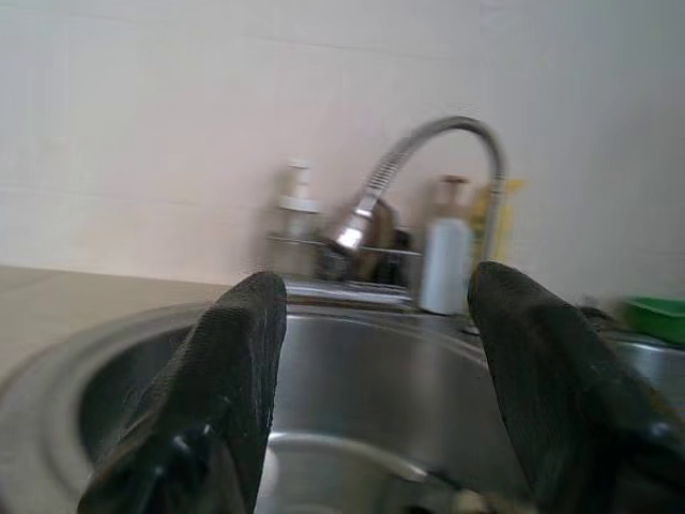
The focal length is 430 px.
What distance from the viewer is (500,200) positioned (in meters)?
0.517

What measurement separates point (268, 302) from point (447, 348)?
1.458 ft

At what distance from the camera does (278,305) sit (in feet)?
0.298

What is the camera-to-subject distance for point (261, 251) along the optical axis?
2.021 ft

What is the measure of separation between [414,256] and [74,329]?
0.398 m

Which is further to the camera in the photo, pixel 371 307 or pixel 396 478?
pixel 371 307

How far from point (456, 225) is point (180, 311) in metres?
0.357

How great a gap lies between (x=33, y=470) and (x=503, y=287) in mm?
261

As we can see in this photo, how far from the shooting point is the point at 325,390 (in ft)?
1.725

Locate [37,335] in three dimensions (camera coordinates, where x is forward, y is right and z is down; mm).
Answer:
(385, -270, 74)

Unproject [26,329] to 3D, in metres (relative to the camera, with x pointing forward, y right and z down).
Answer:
(0.395, -0.288, 0.070)

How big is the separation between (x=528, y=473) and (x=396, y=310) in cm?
50.8

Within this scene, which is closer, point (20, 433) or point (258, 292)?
point (258, 292)

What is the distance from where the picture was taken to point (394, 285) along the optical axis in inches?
22.75

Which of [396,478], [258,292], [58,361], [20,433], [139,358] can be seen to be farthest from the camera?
[396,478]

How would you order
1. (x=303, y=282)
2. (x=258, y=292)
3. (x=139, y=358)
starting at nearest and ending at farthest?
1. (x=258, y=292)
2. (x=139, y=358)
3. (x=303, y=282)

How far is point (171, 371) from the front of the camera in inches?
2.41

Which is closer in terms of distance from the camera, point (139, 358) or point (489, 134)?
point (139, 358)

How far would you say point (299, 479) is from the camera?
467 millimetres

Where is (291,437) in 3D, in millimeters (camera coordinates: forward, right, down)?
(510, -60, 218)

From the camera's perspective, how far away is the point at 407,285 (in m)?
0.585

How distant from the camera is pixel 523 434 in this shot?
0.073m

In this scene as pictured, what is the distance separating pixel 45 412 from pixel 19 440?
30 millimetres
